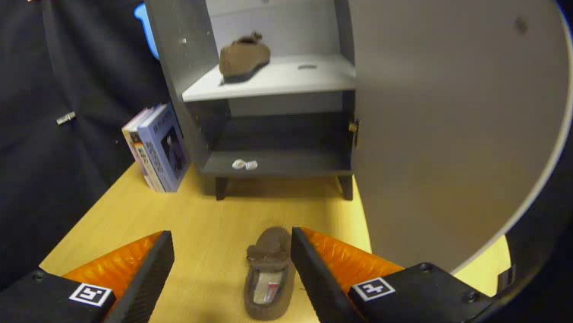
Quick one: depth of the point at (275, 226)? Roughly is fine.
Answer: Around 566 millimetres
Find the depth of the grey shoe cabinet located at (165, 21). Roughly is fine.
Answer: Around 343 millimetres
what is distance between the grey shoe cabinet located at (165, 21) and the wooden floor located at (195, 219)
Roughly is fine.
Answer: Around 528 millimetres
Tell me the distance between the point at (72, 68) and the point at (275, 226). Roughly is fine.
Answer: Around 917 millimetres
What's the camera's distance to the wooden floor located at (195, 219)? Roughly is fine.
Answer: Around 593 millimetres
How far into the scene is the point at (72, 68), counting from the camera? Roughly is fine.
Answer: Around 590 millimetres
What's the distance to the point at (270, 199) from the camera position? Roughly is fine.
Answer: Around 642 millimetres
